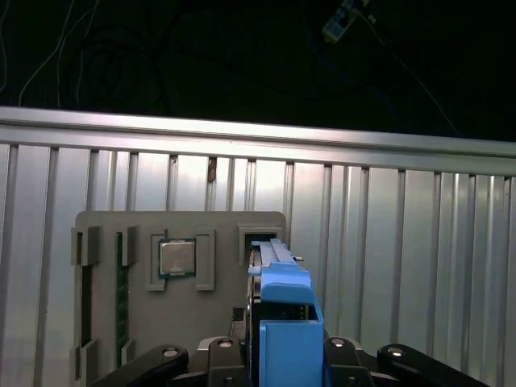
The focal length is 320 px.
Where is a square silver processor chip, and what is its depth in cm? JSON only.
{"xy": [176, 251], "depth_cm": 30.6}
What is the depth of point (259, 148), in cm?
33.1
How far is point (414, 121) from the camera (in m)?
1.196
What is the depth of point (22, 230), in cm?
31.5
